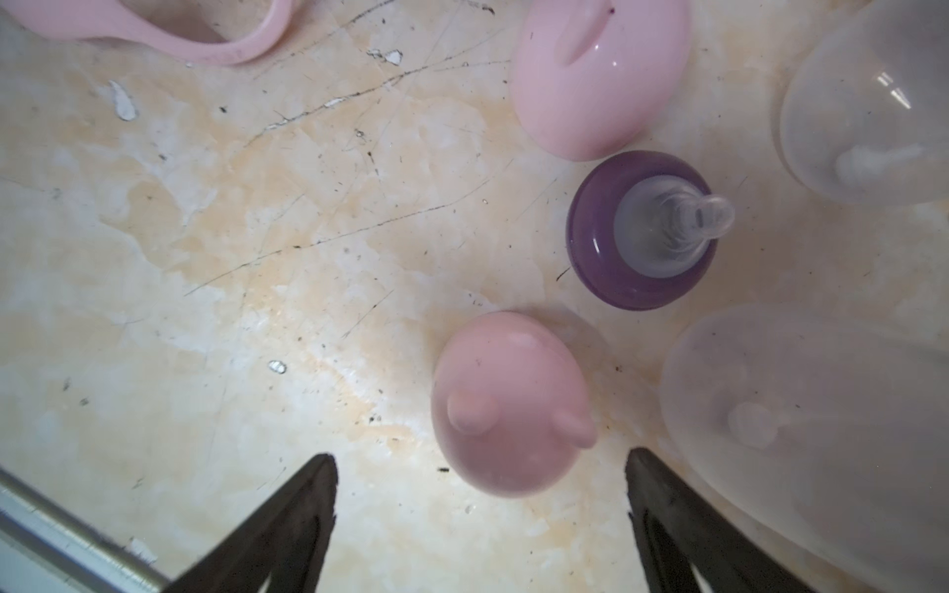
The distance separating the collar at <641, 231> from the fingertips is 109 mm.
